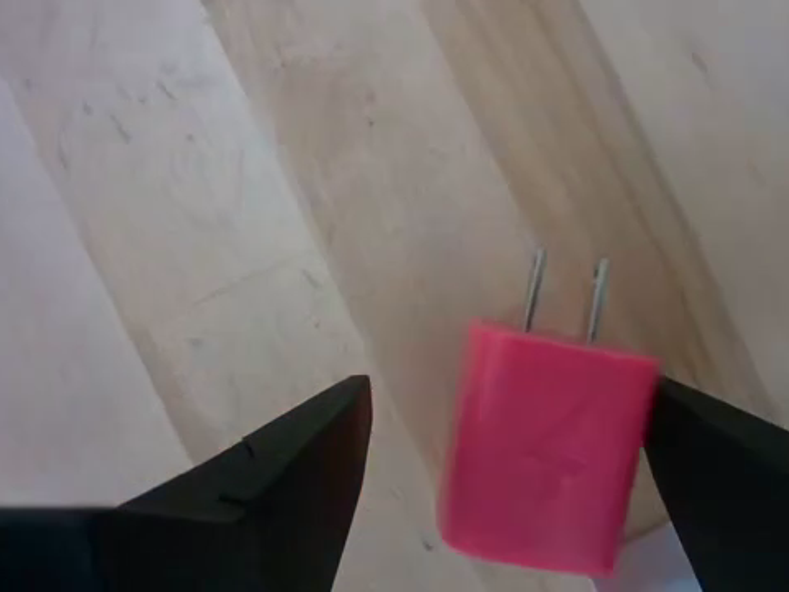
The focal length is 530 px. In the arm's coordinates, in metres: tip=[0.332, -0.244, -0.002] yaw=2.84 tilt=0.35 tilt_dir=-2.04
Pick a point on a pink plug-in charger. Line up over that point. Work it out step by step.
Pink plug-in charger: at (556, 402)
Spot straight below the gripper: (509, 394)
Gap right in the picture ≈ 0.004 m
Gap up in the picture ≈ 0.002 m
Picture right, in the arm's axes = (cos(yaw), sin(yaw)) = (cos(2.84), sin(2.84)) = (-0.955, 0.297)
Picture up, in the arm's axes = (-sin(yaw), cos(yaw)) = (-0.297, -0.955)
Move = gap right × picture right + gap up × picture up = 0.004 × (-0.955, 0.297) + 0.002 × (-0.297, -0.955) = (-0.004, -0.001) m
Target = tip + move = (0.332, -0.244) + (-0.004, -0.001) = (0.328, -0.245) m
Distance to move = √((-0.004)² + (-0.001)²) = 0.004 m
Lined up to begin with (within 0.02 m)? 0.004 < 0.02, so yes
